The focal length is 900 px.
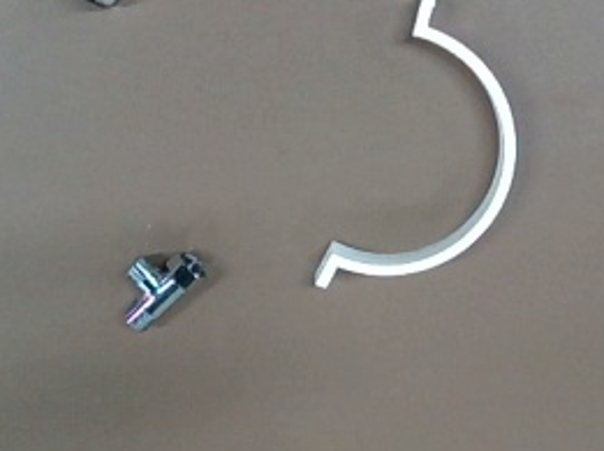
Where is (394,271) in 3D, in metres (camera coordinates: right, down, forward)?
(0.059, 0.029, 0.572)

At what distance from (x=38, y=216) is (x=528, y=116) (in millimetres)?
323

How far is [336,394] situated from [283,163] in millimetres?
159

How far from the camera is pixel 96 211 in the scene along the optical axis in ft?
1.939

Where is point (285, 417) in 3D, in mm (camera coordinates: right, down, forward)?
(-10, 128, 611)

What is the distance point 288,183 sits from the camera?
1.900 ft

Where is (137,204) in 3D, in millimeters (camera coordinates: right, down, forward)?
(-106, -14, 588)

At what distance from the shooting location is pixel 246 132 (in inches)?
22.61

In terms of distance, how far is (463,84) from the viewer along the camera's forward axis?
1.833 feet

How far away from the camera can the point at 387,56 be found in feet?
1.833

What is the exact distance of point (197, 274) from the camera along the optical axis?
0.582 meters

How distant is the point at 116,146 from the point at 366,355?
8.36 inches

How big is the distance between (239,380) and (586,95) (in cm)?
29.3

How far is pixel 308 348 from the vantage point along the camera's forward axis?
60.0 cm

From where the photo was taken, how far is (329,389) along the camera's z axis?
60.5 centimetres

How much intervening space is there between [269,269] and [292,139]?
0.284ft

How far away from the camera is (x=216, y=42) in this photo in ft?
1.851

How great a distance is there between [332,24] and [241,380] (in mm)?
242
